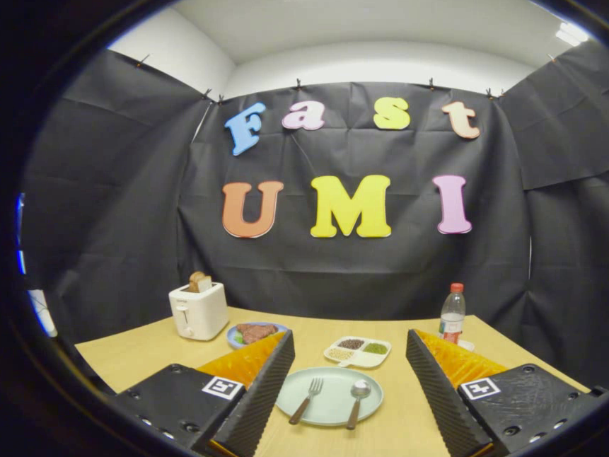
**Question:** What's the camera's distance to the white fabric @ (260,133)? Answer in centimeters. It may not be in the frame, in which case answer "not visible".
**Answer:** not visible

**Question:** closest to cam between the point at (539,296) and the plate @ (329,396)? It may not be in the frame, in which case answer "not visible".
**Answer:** The plate @ (329,396)

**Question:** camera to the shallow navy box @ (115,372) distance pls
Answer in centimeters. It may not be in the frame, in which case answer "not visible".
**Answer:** not visible

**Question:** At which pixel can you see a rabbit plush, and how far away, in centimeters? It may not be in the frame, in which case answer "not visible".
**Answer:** not visible

